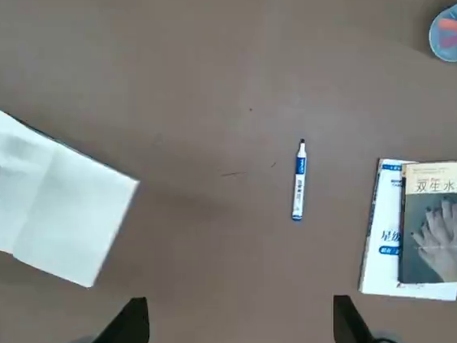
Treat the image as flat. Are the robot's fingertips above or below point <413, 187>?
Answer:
below
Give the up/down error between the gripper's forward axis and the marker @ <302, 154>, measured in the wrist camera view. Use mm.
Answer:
up by 67 millimeters
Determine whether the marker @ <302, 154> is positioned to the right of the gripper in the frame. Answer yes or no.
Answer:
yes
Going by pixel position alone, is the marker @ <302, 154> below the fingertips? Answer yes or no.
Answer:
no
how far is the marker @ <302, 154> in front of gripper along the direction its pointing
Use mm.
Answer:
roughly 375 millimeters
